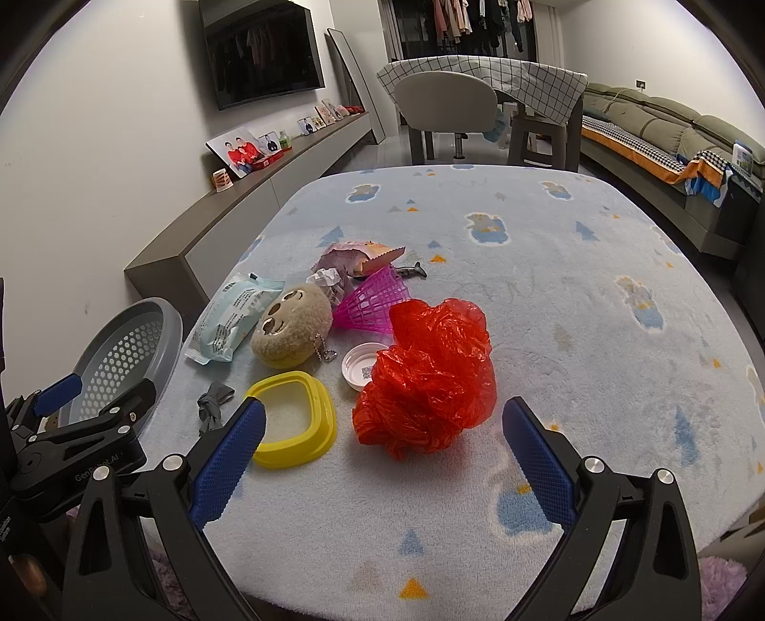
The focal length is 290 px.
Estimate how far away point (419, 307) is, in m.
0.17
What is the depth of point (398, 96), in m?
0.81
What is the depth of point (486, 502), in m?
0.14
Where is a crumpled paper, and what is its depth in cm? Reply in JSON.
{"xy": [328, 280], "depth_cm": 25.8}
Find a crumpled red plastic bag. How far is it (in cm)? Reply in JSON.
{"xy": [428, 375], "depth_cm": 14.7}
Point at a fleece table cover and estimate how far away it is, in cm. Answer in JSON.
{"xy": [574, 296], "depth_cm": 24.6}
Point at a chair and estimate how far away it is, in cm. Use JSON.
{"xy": [447, 112], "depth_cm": 77.3}
